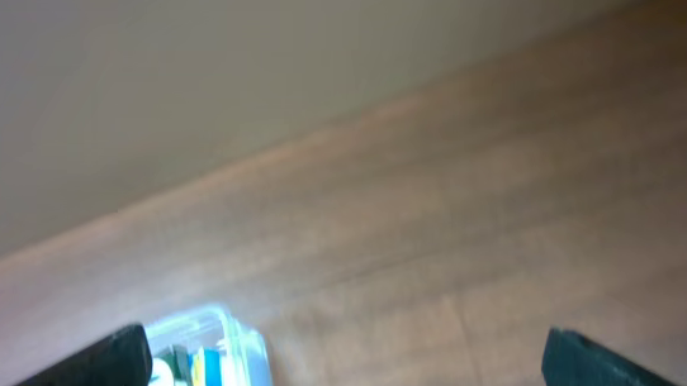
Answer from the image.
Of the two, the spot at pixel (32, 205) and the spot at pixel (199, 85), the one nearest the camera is the spot at pixel (199, 85).
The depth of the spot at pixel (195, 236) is 23.1 in.
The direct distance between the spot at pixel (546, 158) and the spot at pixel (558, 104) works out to 3.2 in.
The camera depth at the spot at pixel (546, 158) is 19.2 in.
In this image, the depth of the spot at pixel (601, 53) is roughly 20.8 in.
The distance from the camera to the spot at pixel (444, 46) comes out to 20.6 in.
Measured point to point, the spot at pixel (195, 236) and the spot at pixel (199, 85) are 8.6 in apart.
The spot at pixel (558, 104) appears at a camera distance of 20.2 in.
